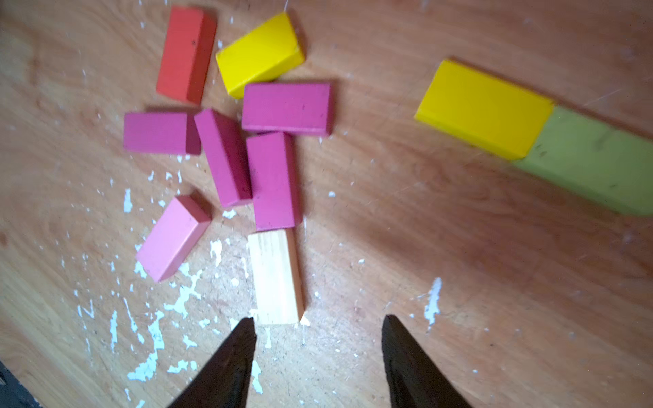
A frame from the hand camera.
(1) Please compute the straight-line distance between the wood block at (275,275) and the spot at pixel (480,75). In inches, please. Format: JSON
Solution: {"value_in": 6.6}
(2) Let me know the depth of the spot at pixel (388,145). In inches, please. Format: JSON
Solution: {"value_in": 6.0}
(3) Where along the depth axis is the wood block at (275,275), counting from the camera in inches? Format: JSON
Solution: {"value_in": 6.4}
(4) Has the spot at pixel (263,202) got more than 5 in of space between it and the camera? Format: JSON
Solution: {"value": true}
(5) Could you estimate how far the spot at pixel (480,75) is from the camera in inches? Format: JSON
Solution: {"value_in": 4.9}
(6) Find the depth of the spot at pixel (292,317). In inches, please. Format: JSON
Solution: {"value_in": 6.3}
